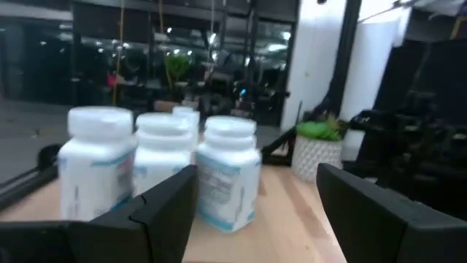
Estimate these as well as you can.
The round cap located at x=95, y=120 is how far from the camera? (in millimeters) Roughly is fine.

150 millimeters

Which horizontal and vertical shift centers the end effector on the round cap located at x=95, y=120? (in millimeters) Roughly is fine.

left 100 millimeters; up 12 millimeters

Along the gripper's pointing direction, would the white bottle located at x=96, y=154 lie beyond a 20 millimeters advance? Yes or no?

yes

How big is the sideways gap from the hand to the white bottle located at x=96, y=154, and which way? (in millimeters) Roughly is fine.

left 99 millimeters

